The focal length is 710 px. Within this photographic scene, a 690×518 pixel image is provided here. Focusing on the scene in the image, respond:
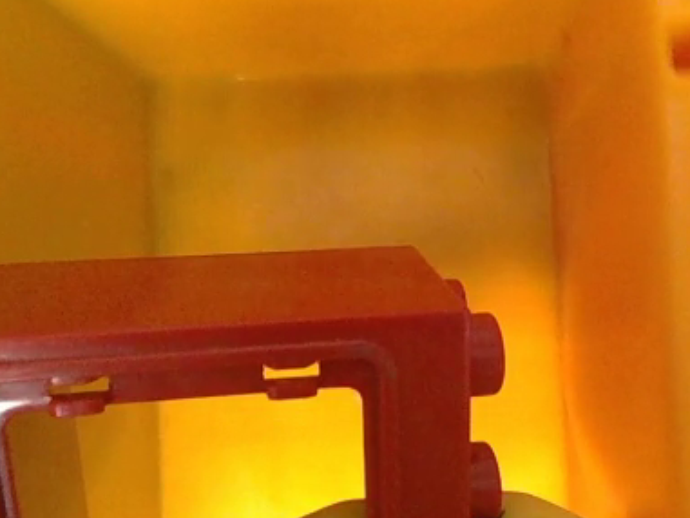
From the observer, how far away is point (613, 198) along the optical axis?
115mm

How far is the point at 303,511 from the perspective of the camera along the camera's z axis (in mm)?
170

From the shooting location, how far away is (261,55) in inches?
6.21

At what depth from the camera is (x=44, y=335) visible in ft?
0.23

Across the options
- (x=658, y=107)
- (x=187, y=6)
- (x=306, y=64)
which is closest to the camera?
(x=658, y=107)

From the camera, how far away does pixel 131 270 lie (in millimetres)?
89

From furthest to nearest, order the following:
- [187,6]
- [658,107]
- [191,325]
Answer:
[187,6], [658,107], [191,325]

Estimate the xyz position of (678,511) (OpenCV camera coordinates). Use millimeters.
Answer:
(45, 35, 92)

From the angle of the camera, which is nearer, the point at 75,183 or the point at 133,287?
the point at 133,287

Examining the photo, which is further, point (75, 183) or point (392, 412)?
point (75, 183)

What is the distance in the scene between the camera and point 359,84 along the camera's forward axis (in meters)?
0.17

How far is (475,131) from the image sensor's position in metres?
0.17

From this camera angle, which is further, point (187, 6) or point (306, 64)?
point (306, 64)

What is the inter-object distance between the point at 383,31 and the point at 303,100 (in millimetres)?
34

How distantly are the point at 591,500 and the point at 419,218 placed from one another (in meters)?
0.07

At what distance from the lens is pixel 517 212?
0.546ft

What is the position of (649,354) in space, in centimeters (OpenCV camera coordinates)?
(4.5, 1.4, 9.9)

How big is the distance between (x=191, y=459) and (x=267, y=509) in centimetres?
2.2

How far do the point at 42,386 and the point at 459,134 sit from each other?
4.71 inches

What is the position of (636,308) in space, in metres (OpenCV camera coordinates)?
(0.045, 0.008, 0.104)

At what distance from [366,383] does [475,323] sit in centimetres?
1.4

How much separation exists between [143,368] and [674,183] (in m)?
0.07

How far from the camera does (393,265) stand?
8.6 cm
